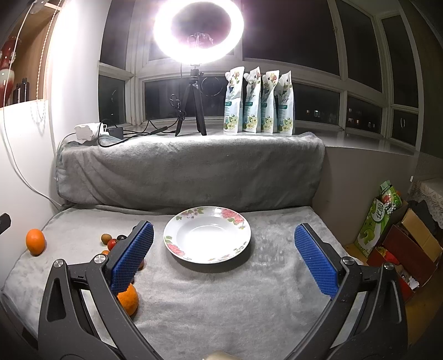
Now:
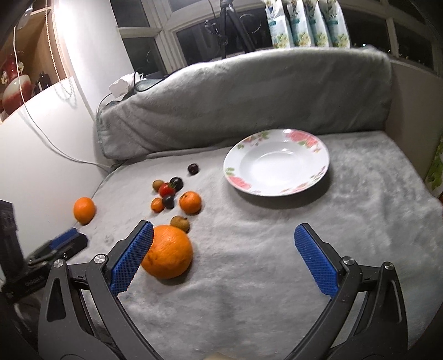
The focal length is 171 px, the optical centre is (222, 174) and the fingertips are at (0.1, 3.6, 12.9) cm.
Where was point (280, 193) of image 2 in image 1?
[207, 261]
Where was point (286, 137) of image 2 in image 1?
[218, 213]
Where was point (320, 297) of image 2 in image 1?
[241, 335]
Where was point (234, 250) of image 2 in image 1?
[171, 301]
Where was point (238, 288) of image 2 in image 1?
[176, 328]
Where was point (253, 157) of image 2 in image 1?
[189, 228]
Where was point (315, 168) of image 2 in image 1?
[238, 243]
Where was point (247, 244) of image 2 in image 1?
[181, 297]
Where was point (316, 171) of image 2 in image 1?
[238, 245]
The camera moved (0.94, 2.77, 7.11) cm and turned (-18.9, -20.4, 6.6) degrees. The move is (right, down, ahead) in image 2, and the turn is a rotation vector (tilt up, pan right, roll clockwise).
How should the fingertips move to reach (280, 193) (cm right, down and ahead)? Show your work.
Match in image 1: (207, 261)
Lens distortion: small
Without the rotation = (207, 261) rotated by (18.9, 20.4, -6.6) degrees = (274, 197)
Parallax in x = 274 - 280 = -6 px, too small to triangulate
Depth by eye ≈ 21.6 cm
Right of the camera ≈ 7.6 cm
Down from the camera ≈ 2.4 cm
Offset = (right, down, depth) - fingertips = (7.6, 2.4, 21.6) - (0.1, 3.6, 12.9) = (7.5, -1.2, 8.7) cm
Would the fingertips close on that exact spot? no
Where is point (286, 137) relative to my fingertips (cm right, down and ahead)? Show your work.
Match in image 1: (218, 213)
Lens distortion: too large to triangulate
Depth by eye ≈ 32.2 cm
Right of the camera ≈ 12.8 cm
Down from the camera ≈ -7.6 cm
Offset = (right, down, depth) - fingertips = (12.8, -7.6, 32.2) - (0.1, 3.6, 12.9) = (12.7, -11.2, 19.3) cm
Would the fingertips close on that exact spot? no
